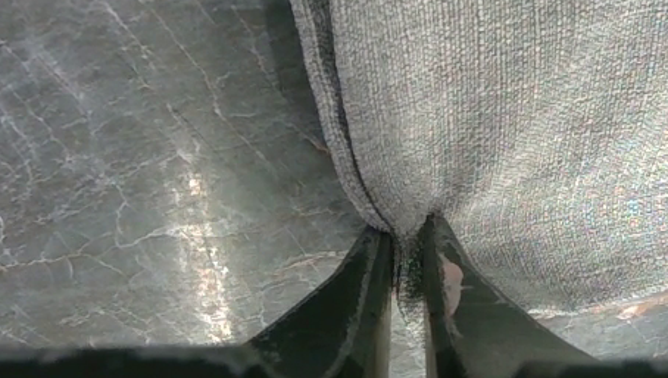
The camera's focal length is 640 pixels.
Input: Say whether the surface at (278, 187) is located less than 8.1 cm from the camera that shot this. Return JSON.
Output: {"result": false}
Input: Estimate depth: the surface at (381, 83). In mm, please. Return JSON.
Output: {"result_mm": 121}
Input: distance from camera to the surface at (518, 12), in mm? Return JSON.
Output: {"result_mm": 114}
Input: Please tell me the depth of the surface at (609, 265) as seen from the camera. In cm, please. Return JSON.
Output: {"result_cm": 16.8}
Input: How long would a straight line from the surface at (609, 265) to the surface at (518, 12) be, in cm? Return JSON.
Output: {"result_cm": 8.6}
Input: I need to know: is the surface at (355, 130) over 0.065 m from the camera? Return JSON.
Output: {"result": true}
